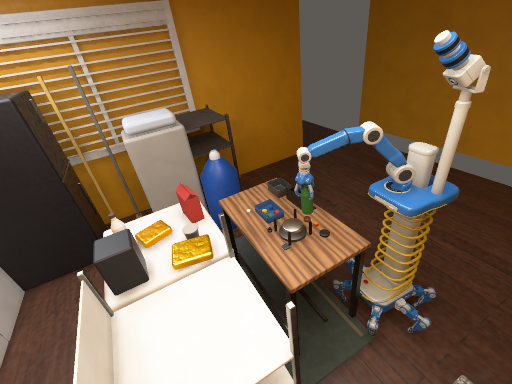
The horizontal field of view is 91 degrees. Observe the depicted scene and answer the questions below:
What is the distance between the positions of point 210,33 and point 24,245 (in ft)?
10.46

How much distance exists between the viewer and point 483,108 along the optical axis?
3610mm

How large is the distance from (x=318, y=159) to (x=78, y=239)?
368.7 centimetres

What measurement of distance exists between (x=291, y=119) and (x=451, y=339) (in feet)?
11.73

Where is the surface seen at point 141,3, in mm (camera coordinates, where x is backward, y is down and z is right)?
(-2774, -2066, -1255)

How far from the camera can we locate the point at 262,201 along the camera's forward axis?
6.967 ft

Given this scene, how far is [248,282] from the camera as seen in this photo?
119.0cm

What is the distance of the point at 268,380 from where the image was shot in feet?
3.77

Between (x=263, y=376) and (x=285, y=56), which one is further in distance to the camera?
(x=285, y=56)

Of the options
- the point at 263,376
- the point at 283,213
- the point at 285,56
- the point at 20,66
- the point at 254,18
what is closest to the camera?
the point at 263,376

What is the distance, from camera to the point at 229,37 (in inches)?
133.22

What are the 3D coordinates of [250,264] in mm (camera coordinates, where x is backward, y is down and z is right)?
(-2636, 755, -57)

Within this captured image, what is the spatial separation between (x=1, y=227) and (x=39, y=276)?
67.8 centimetres

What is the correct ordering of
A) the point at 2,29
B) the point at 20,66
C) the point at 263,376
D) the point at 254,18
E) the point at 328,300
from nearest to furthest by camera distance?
the point at 263,376 < the point at 328,300 < the point at 2,29 < the point at 20,66 < the point at 254,18

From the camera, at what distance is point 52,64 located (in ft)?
8.75

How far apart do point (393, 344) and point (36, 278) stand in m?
3.49

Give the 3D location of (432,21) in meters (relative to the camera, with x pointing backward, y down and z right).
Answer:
(-3.775, -2.544, 2.633)

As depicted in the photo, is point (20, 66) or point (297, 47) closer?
point (20, 66)

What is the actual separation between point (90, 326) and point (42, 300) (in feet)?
8.04

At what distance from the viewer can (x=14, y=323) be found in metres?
2.40

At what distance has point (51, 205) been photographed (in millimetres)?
2504

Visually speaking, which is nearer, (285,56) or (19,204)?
(19,204)

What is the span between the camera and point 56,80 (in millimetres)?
2685
